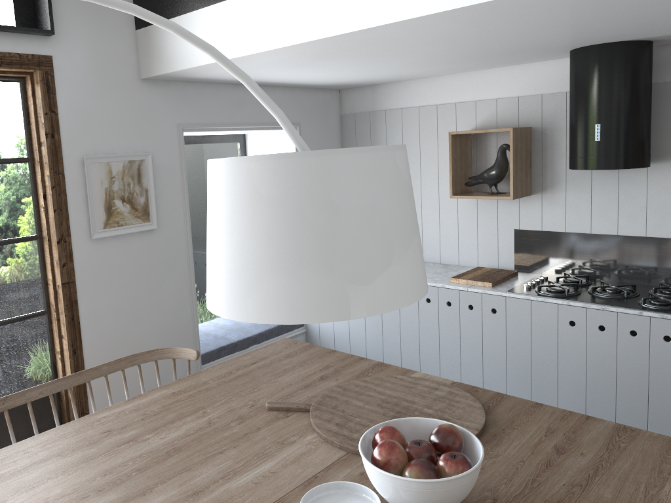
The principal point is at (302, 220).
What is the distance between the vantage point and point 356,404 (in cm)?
207

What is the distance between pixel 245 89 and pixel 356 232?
3312mm

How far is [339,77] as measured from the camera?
400 cm

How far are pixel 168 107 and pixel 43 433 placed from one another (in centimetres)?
219

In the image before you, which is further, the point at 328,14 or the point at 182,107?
the point at 182,107

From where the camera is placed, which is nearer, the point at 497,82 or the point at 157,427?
the point at 157,427

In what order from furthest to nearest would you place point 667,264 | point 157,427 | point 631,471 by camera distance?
point 667,264 → point 157,427 → point 631,471

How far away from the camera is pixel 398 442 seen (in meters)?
1.53

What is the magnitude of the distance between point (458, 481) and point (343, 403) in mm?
768

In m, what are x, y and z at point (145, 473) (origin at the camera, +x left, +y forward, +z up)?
(0.46, 1.73, -0.76)

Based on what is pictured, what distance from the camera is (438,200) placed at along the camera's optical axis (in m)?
4.36

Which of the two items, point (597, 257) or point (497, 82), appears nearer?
point (597, 257)

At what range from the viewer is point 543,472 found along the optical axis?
162 centimetres

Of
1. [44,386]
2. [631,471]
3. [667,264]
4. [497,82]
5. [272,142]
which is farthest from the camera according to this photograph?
[272,142]

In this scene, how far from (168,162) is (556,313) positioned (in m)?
2.50

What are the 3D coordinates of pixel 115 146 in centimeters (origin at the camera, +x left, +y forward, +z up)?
(110, 340, 44)

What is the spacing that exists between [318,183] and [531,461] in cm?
122

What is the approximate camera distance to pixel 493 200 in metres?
4.06

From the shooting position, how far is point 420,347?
13.0ft

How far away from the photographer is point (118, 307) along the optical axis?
347cm

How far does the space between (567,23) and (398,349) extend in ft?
7.94

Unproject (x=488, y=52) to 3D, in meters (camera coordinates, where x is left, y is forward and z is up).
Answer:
(-1.02, 3.18, 0.93)

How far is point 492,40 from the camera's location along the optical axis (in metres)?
2.80
